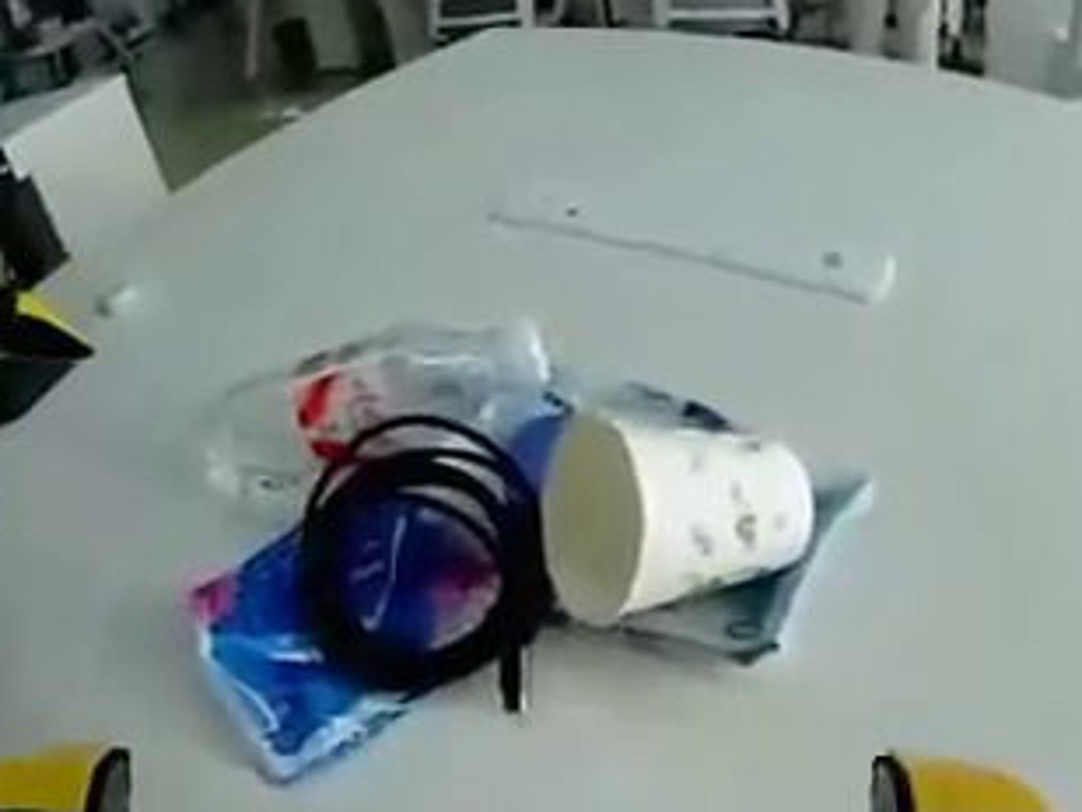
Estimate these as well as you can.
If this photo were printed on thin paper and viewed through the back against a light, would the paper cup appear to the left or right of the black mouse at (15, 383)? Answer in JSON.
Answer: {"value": "left"}
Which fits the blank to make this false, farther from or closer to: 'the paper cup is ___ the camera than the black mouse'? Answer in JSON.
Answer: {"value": "farther from"}
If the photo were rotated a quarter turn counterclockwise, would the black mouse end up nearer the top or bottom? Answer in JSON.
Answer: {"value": "bottom"}
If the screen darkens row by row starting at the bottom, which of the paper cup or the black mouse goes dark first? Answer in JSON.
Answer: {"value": "the paper cup"}
